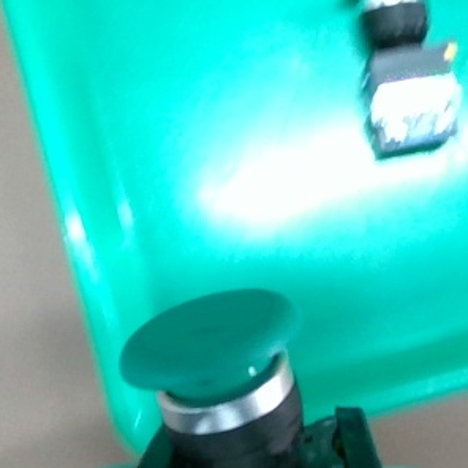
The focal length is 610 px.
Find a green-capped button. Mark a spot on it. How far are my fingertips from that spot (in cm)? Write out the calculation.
Where the fingertips would meet: at (272, 443), depth ≈ 16.4 cm
Green-capped button: at (211, 342), depth ≈ 12.9 cm
Forward = object depth − fingertip depth = 12.9 − 16.4 = -3.5 cm
Right of the fingertips ≈ -1.0 cm
Down from the fingertips ≈ -3.4 cm
Straight-line distance = √(forward² + right² + down²) = √((-3.5)² + (-1.0)² + (-3.4)²) = 5.0 cm
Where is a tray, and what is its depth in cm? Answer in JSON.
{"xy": [120, 76], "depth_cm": 28.2}
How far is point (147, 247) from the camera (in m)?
0.280
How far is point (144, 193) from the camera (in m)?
0.281
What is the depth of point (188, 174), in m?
0.281
